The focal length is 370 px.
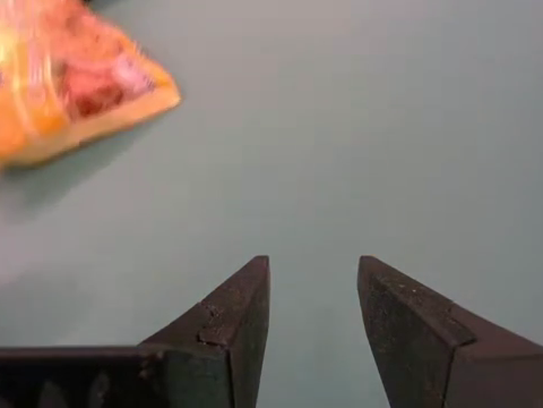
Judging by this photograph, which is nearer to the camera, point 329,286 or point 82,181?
point 329,286

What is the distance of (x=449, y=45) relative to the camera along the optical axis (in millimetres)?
244

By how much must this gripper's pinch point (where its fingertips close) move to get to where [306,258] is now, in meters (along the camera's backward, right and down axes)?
(-0.064, 0.003, 0.006)

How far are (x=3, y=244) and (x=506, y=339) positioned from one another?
0.719 feet

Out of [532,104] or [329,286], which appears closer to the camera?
[329,286]

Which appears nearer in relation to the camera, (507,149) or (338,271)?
(338,271)

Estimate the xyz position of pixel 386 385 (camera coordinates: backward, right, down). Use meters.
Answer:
(-0.085, 0.027, 0.043)

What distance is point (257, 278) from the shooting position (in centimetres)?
8.9

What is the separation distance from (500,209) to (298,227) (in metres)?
0.10

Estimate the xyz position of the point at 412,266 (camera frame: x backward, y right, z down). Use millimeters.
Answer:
(-166, 65, 29)

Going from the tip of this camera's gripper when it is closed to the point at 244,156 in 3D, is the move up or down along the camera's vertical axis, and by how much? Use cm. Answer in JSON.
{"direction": "up", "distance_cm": 4.7}

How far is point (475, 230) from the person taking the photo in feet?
0.57

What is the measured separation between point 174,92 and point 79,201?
87mm

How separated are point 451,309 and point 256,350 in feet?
0.14

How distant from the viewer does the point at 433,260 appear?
167 millimetres

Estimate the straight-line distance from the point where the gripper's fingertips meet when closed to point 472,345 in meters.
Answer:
0.06

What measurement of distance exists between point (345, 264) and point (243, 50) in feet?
0.55

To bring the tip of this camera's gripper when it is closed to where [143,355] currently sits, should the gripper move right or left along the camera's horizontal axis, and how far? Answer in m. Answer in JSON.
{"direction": "left", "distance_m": 0.026}

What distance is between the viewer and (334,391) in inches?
5.61

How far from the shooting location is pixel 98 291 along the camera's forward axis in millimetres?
172

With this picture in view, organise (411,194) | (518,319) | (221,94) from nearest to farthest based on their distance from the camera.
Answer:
(518,319) < (411,194) < (221,94)

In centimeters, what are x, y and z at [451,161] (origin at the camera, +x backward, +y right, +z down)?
(-19.5, 9.7, -2.3)

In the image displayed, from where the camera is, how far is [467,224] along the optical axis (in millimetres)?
175

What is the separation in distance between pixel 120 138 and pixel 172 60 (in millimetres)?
72

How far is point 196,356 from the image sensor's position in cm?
4.5

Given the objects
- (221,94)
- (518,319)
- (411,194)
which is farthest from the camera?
(221,94)

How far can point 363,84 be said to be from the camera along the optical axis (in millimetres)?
231
